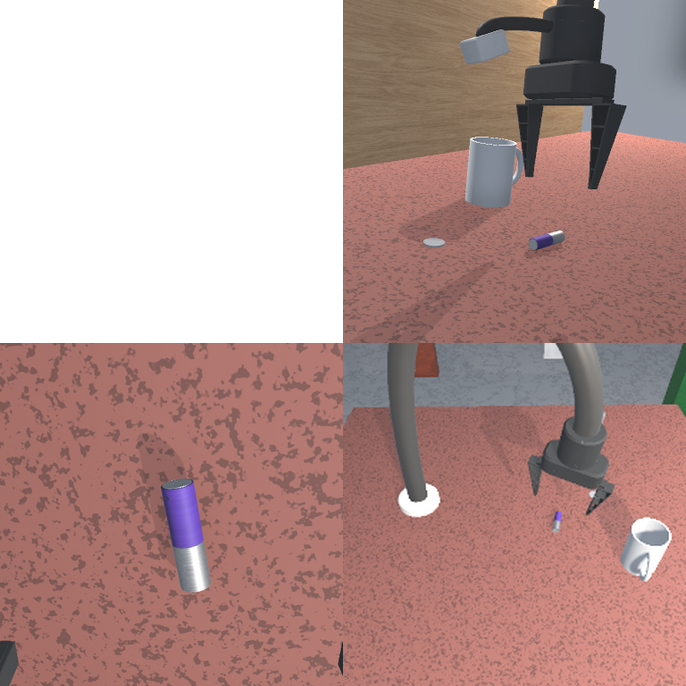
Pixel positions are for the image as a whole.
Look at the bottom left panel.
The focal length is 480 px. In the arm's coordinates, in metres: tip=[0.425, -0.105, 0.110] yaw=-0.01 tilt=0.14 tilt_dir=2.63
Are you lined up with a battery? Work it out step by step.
Battery: pixel (186, 534)
Spot straight below the gripper: (195, 563)
Offset right in the image ≈ -0.004 m
Offset up in the image ≈ 0.014 m
Image right, in the arm's axes = (cos(yaw), sin(yaw)) = (cos(-0.01), sin(-0.01)) = (1.000, -0.010)
Image up, in the arm's axes = (-sin(yaw), cos(yaw)) = (0.010, 1.000)
Move = offset right × image right + offset up × image up = -0.004 × (1.000, -0.010) + 0.014 × (0.010, 1.000) = (-0.004, 0.014) m
Target = tip + move = (0.425, -0.105) + (-0.004, 0.014) = (0.421, -0.091) m
Length of the move = √((-0.004)² + 0.014²) = 0.015 m
Lined up (within 0.02 m)? 0.015 < 0.02, so yes
